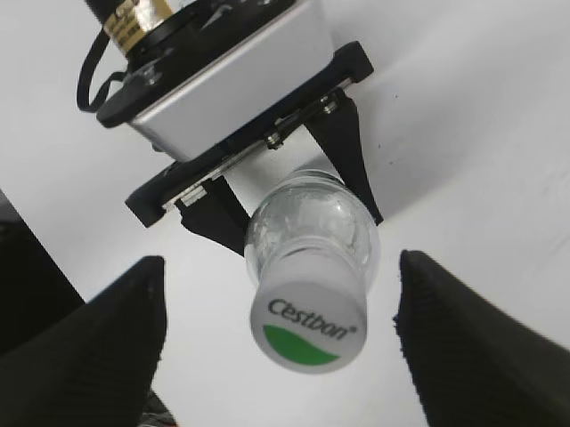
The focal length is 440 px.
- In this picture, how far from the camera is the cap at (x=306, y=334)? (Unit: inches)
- The camera is 4.5 in from the cap at (x=306, y=334).
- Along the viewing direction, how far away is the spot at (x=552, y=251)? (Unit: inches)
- Maybe 10.9 in.
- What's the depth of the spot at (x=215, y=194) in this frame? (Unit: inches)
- About 9.1 in.
